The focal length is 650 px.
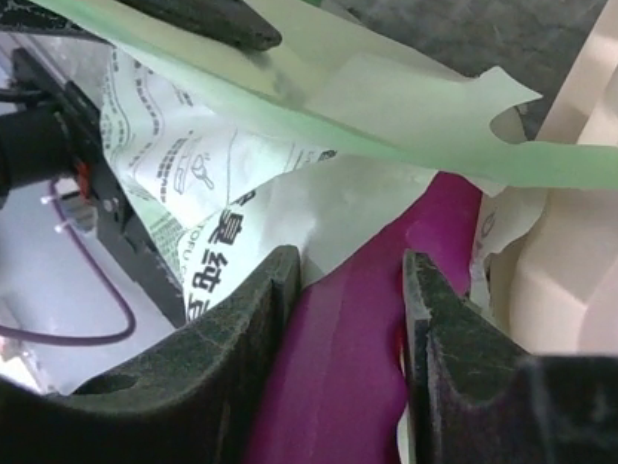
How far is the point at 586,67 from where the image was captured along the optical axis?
5.68 inches

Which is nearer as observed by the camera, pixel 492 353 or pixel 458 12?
pixel 492 353

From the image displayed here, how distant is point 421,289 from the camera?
114 mm

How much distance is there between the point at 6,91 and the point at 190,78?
523 mm

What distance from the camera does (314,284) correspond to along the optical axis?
0.13 meters

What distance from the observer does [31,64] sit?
593 mm

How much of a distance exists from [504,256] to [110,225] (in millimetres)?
468

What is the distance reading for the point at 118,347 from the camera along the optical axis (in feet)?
2.22

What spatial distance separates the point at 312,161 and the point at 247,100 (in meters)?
0.03

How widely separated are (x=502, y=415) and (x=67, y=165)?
57.4 centimetres

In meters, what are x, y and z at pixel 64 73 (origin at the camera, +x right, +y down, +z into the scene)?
(-0.208, -0.137, 0.568)

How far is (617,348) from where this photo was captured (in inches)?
6.03

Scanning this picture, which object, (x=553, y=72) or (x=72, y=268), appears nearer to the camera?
(x=553, y=72)

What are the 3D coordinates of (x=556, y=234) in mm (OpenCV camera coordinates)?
(58, 1, 145)

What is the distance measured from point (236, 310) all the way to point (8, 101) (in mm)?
557

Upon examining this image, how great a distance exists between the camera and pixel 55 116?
562 millimetres

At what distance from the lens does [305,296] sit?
12.9 cm

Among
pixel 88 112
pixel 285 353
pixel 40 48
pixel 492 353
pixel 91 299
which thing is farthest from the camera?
pixel 91 299

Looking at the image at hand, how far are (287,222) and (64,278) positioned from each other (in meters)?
0.63

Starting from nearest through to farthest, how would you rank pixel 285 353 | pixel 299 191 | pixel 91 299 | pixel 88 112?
pixel 285 353, pixel 299 191, pixel 88 112, pixel 91 299

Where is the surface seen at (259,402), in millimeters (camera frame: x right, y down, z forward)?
(-7, 24, 94)

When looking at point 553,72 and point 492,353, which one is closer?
point 492,353

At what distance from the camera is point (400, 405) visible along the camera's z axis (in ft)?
0.33
